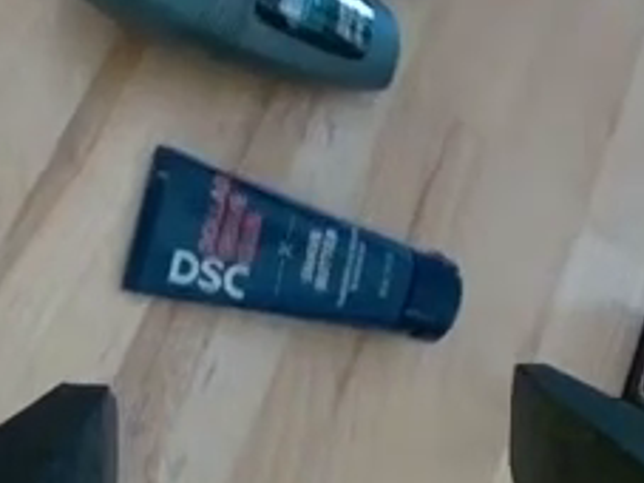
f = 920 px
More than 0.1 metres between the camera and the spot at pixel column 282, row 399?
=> Yes.
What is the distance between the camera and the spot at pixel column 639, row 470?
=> 8.2 centimetres.
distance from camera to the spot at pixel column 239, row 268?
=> 27.9 centimetres.
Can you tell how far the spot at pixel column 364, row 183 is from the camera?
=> 31.9 centimetres.
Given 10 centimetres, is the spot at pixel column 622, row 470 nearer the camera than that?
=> Yes.
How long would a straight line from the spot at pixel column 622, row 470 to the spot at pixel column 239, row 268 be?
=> 20.2 centimetres.
